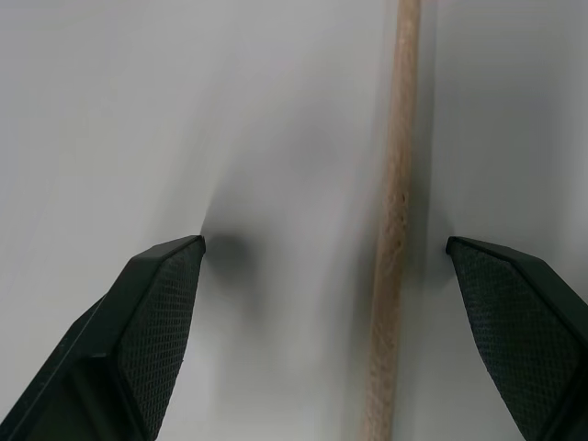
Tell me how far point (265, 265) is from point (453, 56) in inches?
3.31

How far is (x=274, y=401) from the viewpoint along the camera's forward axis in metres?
0.099

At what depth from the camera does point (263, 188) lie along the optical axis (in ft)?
0.352

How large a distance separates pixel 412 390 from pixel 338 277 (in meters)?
0.035

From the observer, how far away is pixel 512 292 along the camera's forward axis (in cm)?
7.2

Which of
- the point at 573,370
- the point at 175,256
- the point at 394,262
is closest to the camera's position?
the point at 573,370

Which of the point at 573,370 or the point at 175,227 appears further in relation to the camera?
the point at 175,227

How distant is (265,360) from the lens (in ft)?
0.331

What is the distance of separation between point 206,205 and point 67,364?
0.059 meters

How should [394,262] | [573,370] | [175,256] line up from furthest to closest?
[394,262] > [175,256] > [573,370]

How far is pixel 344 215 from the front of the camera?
10.4cm

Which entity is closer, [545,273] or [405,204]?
[545,273]

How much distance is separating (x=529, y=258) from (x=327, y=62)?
7.7 centimetres

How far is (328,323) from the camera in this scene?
0.101 m

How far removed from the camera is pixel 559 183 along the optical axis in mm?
105

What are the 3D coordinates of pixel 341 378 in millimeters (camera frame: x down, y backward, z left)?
(43, -98, -13)

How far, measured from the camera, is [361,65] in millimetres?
110

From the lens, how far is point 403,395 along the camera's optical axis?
9.5 cm

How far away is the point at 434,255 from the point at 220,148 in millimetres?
69

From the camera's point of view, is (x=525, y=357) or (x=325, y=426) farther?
(x=325, y=426)

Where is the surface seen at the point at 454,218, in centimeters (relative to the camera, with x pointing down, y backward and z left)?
(-0.1, -10.3, -4.6)

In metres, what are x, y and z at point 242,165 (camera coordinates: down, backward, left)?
(-0.016, -0.108, 0.015)

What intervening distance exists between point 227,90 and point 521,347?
10.1 centimetres
